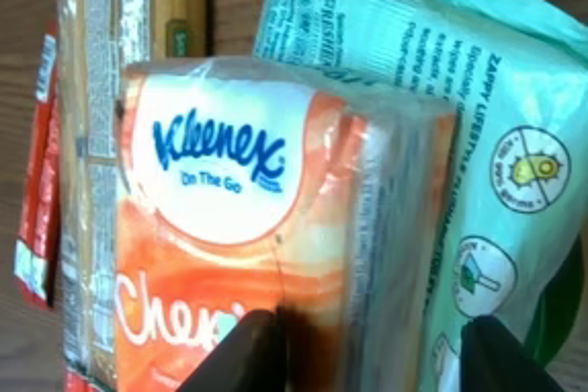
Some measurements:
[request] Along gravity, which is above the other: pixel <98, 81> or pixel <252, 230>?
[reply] Pixel <252, 230> is higher.
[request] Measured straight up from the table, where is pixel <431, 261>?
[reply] Its height is 11 centimeters.
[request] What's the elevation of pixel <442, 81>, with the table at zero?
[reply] It's 11 centimeters up.
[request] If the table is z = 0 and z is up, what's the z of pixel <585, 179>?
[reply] It's 10 centimeters up.
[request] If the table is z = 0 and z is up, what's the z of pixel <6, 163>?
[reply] It's 0 centimeters up.
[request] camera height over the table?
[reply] It's 20 centimeters up.
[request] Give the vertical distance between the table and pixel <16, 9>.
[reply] It's 0 centimeters up.
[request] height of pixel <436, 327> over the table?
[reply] It's 11 centimeters up.
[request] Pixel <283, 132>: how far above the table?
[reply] Its height is 13 centimeters.
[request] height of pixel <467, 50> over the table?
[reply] Its height is 11 centimeters.
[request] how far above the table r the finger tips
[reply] The drop is 13 centimeters.
